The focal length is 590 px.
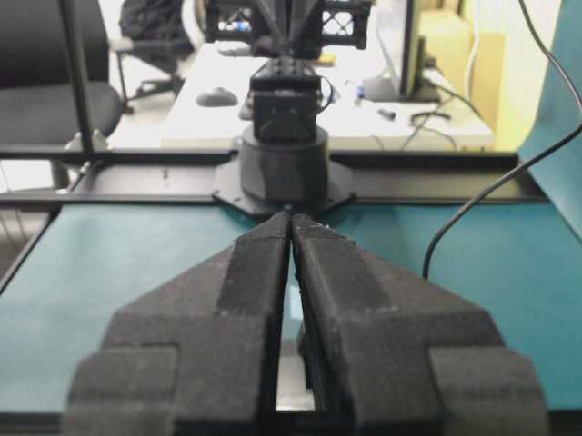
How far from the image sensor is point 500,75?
6.449ft

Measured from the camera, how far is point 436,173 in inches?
34.06

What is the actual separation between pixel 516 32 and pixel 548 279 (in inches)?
55.71

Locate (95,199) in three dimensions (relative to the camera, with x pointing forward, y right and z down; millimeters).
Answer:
(778, -252, -34)

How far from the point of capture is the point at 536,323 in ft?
1.896

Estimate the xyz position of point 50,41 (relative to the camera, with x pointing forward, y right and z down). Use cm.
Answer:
(209.9, -84.4, -65.4)

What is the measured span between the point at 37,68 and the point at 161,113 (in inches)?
42.58

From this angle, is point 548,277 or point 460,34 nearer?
point 548,277

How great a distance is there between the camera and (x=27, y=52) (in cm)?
209.9

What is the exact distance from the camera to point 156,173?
86.7 centimetres

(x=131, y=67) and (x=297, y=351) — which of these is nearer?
(x=297, y=351)

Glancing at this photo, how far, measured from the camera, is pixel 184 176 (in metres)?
0.855

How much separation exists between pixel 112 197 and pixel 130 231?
83 mm

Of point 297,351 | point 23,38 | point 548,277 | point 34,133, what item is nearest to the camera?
point 297,351

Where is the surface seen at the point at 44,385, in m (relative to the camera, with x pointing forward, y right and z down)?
(0.503, -0.208, 0.137)

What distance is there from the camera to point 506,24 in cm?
188.9

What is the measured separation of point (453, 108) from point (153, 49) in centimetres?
222.6

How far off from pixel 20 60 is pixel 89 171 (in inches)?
58.86

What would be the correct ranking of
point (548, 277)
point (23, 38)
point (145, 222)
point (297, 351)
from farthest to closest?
point (23, 38) > point (145, 222) > point (548, 277) > point (297, 351)

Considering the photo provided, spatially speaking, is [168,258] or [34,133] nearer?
[168,258]

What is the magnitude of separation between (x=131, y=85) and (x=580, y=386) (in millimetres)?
3266

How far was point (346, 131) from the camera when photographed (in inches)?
41.96

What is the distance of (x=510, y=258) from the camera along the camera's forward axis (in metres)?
0.678
